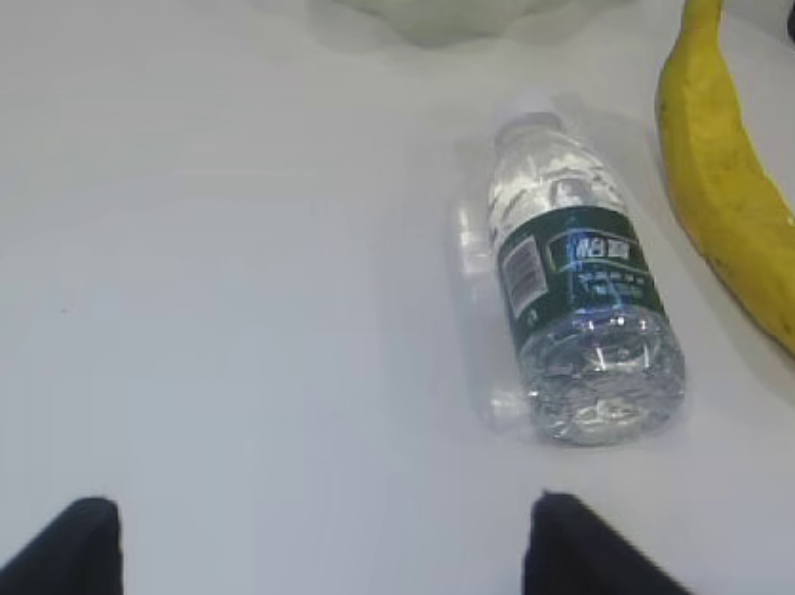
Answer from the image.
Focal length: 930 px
Robot, how far forward along the tool axis is the bottle at <601, 362> from your fingertips? (Unit: centimetres)
Approximately 21.6 cm.
Left of the end effector or right of it, where's the bottle at <601, 362>?
Should be right.
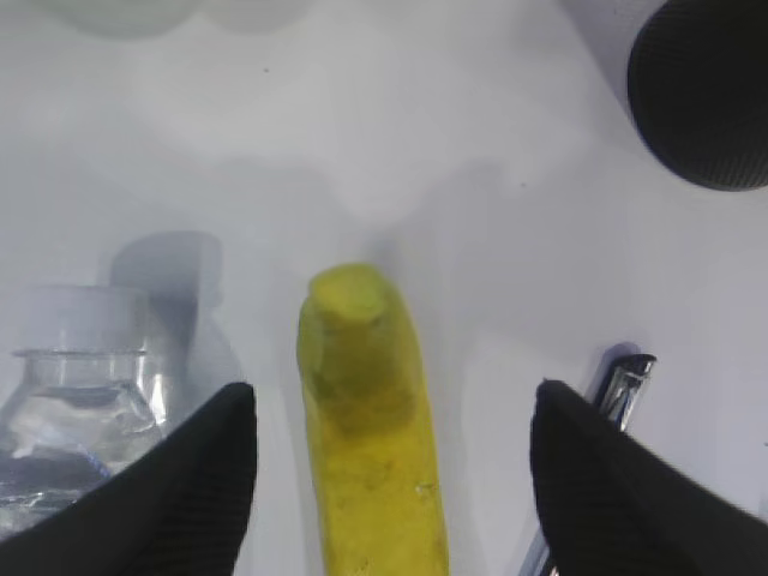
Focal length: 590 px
Robot, how far forward along the tool axis is the bottle at <78, 423> from your fingertips? (Unit: centimetres)
Approximately 3.0 cm.
Left of the end effector or right of it, where's the bottle at <78, 423>?
Should be left.
